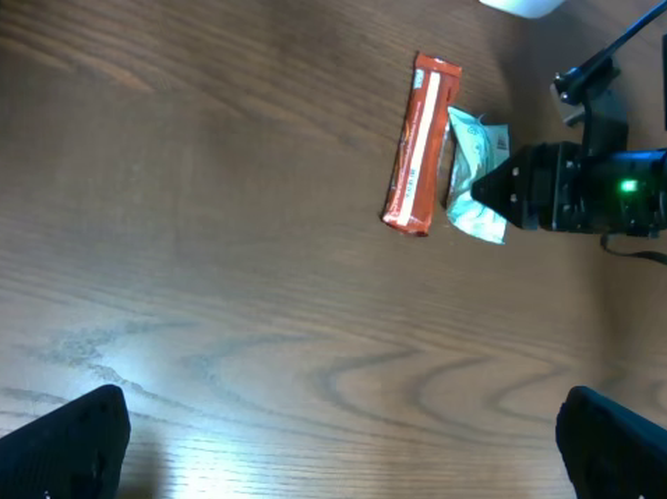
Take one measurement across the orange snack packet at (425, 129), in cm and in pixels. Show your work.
Actual span ~ 17.6 cm
Endpoints: (404, 230), (440, 60)
Apparent span = sqrt((440 - 404)**2 + (230 - 60)**2) = 174 px
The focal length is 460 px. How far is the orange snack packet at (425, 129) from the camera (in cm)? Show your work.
Distance = focal length * actual span / apparent span = 460 * 17.6 / 174 = 46.5 cm
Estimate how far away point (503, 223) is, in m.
0.469
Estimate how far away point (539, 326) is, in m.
0.501
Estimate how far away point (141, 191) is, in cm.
37.2
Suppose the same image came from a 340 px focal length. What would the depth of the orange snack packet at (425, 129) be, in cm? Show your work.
Distance = focal length * actual span / apparent span = 340 * 17.6 / 174 = 34.4 cm
